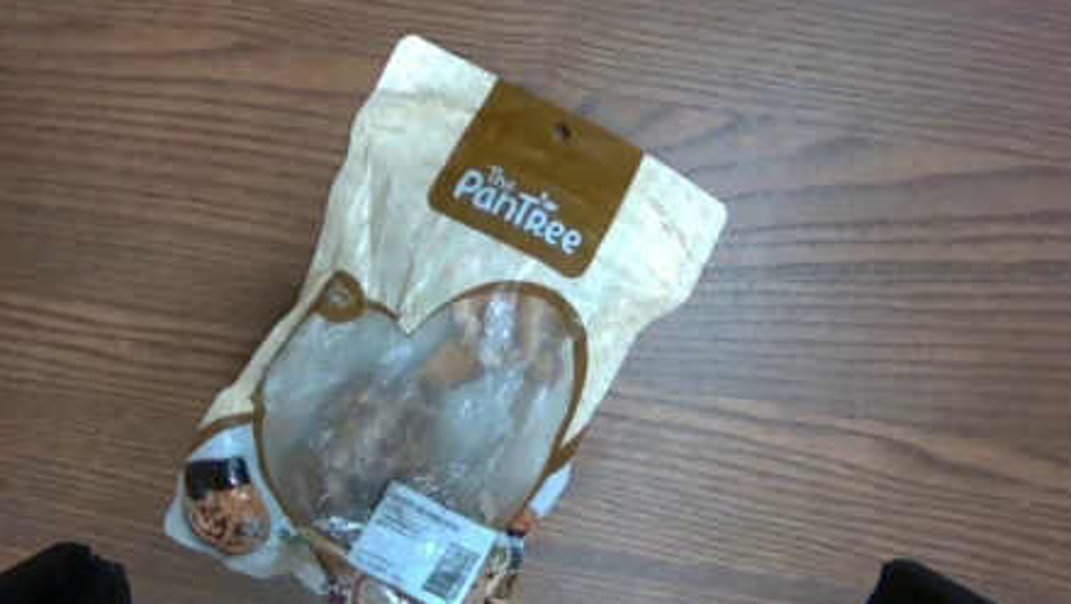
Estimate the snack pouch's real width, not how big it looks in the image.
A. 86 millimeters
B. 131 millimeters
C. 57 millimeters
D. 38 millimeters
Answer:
B. 131 millimeters
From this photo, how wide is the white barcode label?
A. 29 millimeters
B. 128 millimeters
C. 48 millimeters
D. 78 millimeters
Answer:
C. 48 millimeters
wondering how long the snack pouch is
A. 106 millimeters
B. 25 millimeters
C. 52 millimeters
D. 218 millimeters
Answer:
D. 218 millimeters
